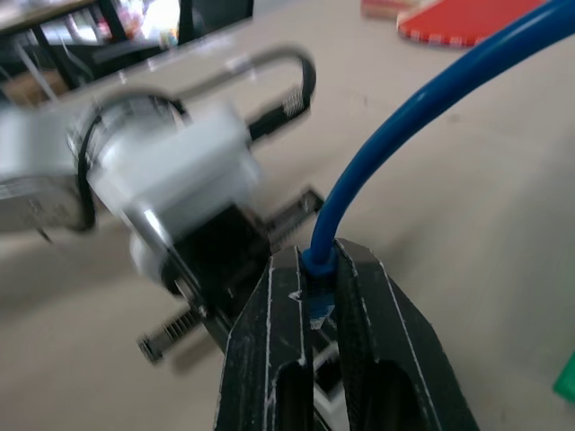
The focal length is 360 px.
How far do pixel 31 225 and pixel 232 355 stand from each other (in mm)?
189

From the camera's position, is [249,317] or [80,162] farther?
[80,162]

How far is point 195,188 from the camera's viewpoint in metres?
0.131

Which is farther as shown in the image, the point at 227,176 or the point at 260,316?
the point at 227,176

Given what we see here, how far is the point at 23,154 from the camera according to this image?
0.579 feet

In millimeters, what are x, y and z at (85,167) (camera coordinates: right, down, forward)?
(-95, -23, 169)

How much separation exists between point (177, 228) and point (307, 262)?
68 mm

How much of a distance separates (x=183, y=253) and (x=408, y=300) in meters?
0.092

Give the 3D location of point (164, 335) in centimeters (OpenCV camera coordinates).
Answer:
(-5.4, 5.5, 16.0)

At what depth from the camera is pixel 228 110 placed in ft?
0.449

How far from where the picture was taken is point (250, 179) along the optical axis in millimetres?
147

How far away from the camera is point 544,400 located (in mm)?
129

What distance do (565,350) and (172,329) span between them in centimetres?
16.4

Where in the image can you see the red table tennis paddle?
[467,19]

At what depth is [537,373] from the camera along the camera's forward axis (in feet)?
0.445

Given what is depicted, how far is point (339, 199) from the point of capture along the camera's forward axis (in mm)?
72

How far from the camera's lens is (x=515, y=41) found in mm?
55

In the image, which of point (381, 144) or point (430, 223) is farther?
point (430, 223)
